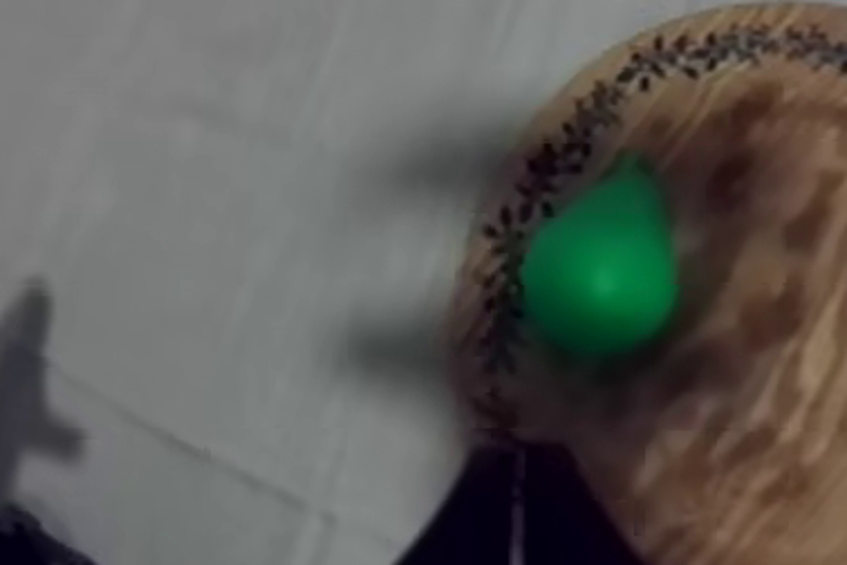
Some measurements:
In a right-to-left scan of the image, is the pear met before or after the midpoint?
Answer:
before
Suppose a camera move to centre the round wooden board at 836,449 is too large. Which side of centre will the round wooden board at 836,449 end up on, left or right?
Answer:
left
